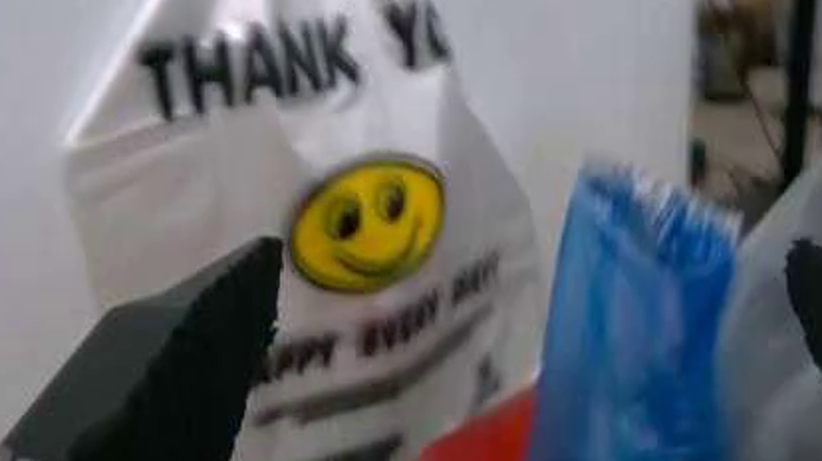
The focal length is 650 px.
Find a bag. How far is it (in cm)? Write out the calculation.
Pixel: (276, 98)
Edge pixels: (83, 248), (491, 143)
Size in pixels = sqrt((491 - 83)**2 + (248 - 143)**2) = 421 px
True size ~ 26.8 cm
Depth = focal length * true size / size in pixels = 650 * 26.8 / 421 = 41.4 cm
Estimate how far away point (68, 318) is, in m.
0.35
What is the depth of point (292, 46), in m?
0.39
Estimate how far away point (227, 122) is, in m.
0.37
